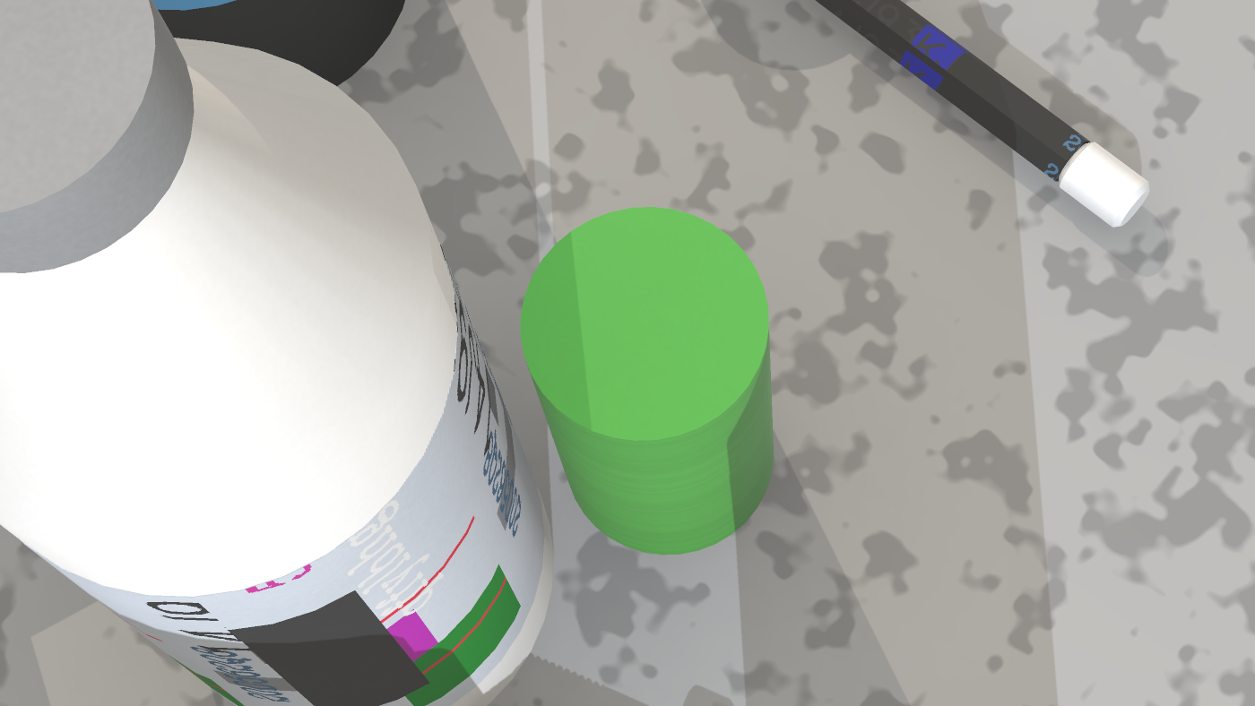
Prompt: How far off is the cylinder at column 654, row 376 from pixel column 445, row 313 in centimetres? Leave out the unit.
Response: 6.0

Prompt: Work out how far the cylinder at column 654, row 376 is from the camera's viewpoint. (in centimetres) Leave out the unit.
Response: 30.5

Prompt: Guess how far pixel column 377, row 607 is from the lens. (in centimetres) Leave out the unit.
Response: 27.9

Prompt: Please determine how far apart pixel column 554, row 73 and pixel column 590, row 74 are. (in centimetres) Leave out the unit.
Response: 0.6

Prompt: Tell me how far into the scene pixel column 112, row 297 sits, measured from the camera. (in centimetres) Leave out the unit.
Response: 20.9

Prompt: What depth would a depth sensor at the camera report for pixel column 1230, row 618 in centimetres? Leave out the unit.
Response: 35.1

